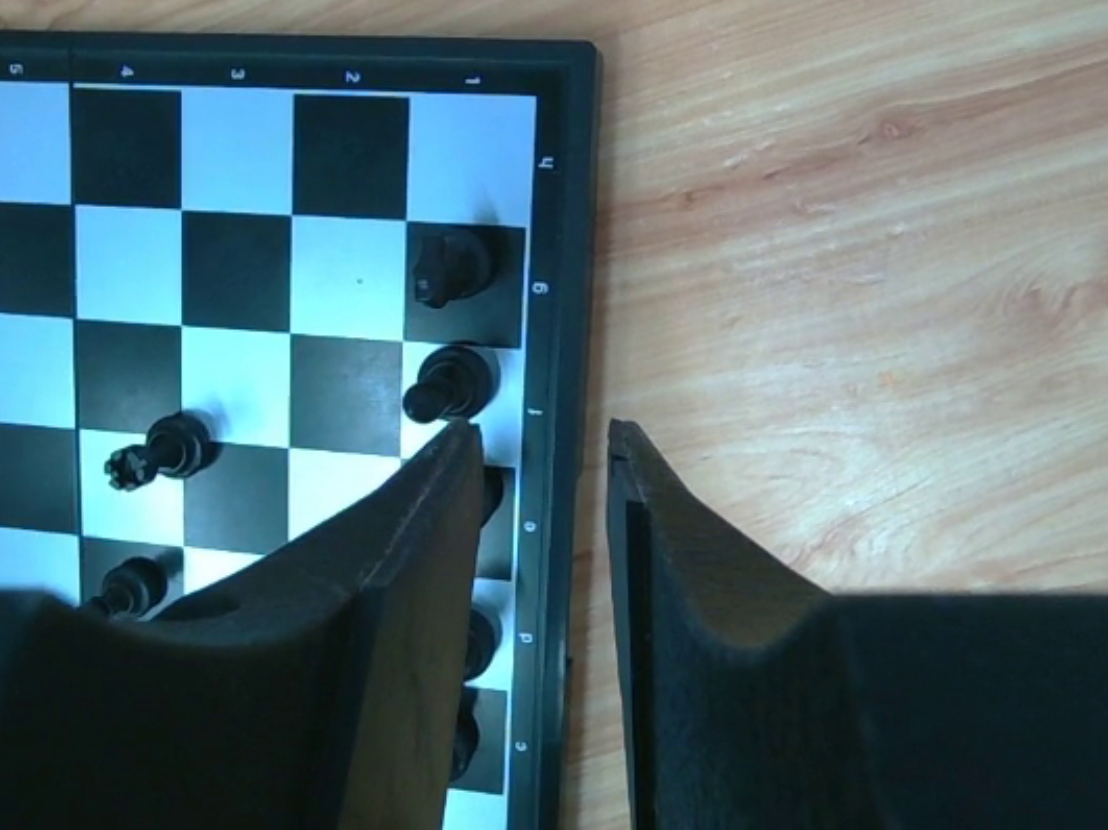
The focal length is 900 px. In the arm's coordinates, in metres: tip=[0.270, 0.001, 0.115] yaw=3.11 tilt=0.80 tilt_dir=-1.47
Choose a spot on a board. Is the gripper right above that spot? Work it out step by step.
Board: at (128, 209)
Going straight down, the gripper lands at: (605, 368)
Gap right in the picture ≈ -0.128 m
Gap up in the picture ≈ 0.043 m
Picture right, in the arm's axes = (cos(yaw), sin(yaw)) = (cos(3.11), sin(3.11)) = (-1.000, 0.032)
Picture up, in the arm's axes = (-sin(yaw), cos(yaw)) = (-0.032, -1.000)
Move = gap right × picture right + gap up × picture up = -0.128 × (-1.000, 0.032) + 0.043 × (-0.032, -1.000) = (0.127, -0.047) m
Target = tip + move = (0.270, 0.001) + (0.127, -0.047) = (0.397, -0.046) m
Length of the move = √(0.127² + (-0.047)²) = 0.135 m
Lined up (within 0.02 m)? 0.135 ≥ 0.02, so no
